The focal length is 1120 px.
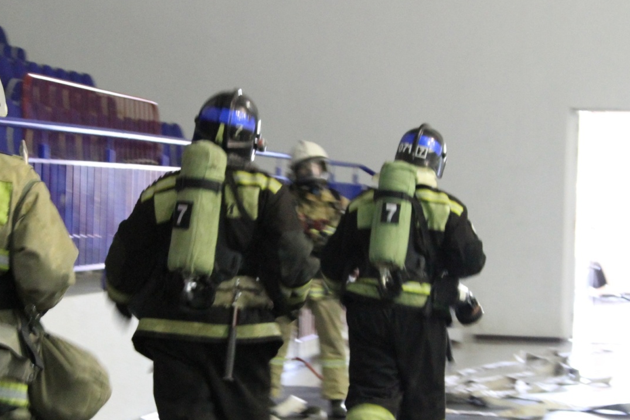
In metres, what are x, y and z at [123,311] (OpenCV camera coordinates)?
(-0.71, 0.38, 4.14)

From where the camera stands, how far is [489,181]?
1287cm

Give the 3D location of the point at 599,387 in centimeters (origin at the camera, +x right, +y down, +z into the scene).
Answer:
(226, 142, 910)

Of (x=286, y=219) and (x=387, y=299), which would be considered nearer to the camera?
(x=286, y=219)

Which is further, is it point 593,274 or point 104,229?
point 593,274

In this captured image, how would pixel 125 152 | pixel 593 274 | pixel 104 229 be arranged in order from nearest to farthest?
pixel 104 229, pixel 125 152, pixel 593 274

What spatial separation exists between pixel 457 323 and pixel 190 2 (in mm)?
4898

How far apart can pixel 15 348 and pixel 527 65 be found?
10729 mm

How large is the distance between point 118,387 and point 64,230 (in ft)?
13.6

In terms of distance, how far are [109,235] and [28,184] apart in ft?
14.2

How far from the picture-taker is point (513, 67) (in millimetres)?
12811

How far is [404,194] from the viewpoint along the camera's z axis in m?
4.83

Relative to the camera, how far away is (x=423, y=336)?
16.2ft

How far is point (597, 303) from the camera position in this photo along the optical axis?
1800 centimetres

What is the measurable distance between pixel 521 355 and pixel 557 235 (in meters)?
2.22

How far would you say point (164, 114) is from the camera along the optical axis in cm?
1341

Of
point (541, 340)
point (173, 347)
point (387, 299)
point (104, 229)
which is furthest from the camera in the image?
point (541, 340)

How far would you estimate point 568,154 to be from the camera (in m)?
12.7

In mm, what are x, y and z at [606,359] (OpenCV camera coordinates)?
(2831, 1457, 11112)

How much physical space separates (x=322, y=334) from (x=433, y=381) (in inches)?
104

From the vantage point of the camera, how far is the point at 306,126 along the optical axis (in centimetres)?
1316

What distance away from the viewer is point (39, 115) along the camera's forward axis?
9673 mm

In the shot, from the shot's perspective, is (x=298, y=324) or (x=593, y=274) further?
(x=593, y=274)
